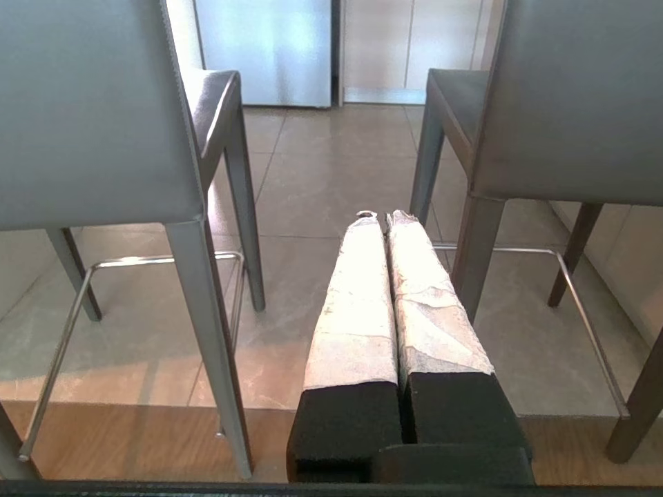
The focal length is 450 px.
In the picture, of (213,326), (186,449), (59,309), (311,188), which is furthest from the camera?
(311,188)

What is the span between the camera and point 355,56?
2.142 meters

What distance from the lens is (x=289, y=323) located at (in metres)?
1.054

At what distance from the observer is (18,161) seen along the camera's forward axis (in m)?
0.395

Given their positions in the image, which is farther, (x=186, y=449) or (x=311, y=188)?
(x=311, y=188)

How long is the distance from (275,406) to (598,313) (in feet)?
2.636

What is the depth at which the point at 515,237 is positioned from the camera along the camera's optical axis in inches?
52.53

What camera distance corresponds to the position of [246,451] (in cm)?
71.8

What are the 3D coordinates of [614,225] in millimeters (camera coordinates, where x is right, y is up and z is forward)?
(679, 55, 1038)

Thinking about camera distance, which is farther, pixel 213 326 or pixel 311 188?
pixel 311 188

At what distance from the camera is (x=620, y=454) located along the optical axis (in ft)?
2.502

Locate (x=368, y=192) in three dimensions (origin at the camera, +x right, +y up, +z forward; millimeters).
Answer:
(132, 194, 1559)

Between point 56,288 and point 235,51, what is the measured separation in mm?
1398

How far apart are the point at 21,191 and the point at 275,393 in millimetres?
619

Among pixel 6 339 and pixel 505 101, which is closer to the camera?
pixel 505 101

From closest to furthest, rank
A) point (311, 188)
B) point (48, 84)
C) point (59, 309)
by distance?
point (48, 84)
point (59, 309)
point (311, 188)

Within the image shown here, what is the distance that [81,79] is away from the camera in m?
0.360

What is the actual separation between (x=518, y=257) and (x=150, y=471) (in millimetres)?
1038

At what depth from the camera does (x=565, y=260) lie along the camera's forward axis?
1019mm

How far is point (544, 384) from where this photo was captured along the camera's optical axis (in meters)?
0.911

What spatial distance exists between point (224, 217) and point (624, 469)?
118.6 cm

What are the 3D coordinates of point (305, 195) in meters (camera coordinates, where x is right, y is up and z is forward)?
(-0.086, 0.180, 1.535)

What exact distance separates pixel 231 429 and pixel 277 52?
182.7cm
